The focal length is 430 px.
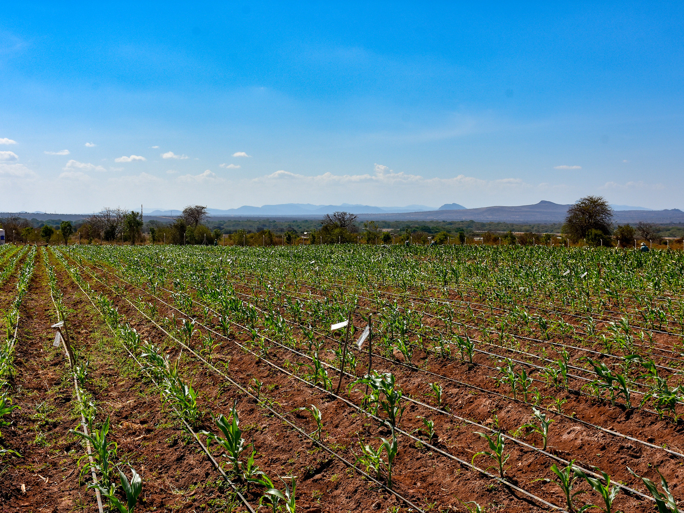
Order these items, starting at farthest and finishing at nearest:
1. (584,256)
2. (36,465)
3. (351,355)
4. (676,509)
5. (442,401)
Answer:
(584,256)
(351,355)
(442,401)
(36,465)
(676,509)

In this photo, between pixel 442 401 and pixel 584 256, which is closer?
pixel 442 401

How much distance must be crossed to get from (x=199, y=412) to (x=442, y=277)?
8.68 meters

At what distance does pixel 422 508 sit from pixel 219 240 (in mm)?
53557

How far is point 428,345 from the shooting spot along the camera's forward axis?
7522mm

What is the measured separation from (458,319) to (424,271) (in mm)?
6302

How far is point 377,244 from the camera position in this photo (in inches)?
1349

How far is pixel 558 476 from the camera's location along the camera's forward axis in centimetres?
363

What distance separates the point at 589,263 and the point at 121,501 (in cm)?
1595

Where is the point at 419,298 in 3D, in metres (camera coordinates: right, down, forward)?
(2.03, 1.10, 11.19)

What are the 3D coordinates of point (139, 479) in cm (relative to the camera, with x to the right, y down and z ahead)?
(-150, 165, 318)

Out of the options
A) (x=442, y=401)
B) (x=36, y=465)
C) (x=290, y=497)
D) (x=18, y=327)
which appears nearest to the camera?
(x=290, y=497)

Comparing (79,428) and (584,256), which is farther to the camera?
(584,256)

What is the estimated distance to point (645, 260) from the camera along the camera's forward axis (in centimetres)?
1475

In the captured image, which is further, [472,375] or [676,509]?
[472,375]

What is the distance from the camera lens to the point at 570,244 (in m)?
35.0

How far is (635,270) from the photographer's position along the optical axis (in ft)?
40.3

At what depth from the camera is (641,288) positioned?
401 inches

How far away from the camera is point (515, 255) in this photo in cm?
1978

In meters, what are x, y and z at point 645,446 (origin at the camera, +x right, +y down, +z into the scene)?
(2.95, 1.85, 4.12)

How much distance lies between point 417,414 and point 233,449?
7.53ft

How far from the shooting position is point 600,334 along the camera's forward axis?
701 cm

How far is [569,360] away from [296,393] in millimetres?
4204
